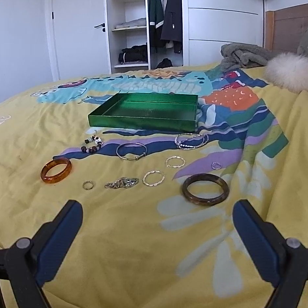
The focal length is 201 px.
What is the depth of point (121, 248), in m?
0.239
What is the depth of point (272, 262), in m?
0.060
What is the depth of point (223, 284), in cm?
18.2
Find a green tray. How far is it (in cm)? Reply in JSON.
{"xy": [95, 119], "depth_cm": 54.7}
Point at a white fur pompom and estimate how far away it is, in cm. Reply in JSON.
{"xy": [296, 73], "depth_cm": 45.1}
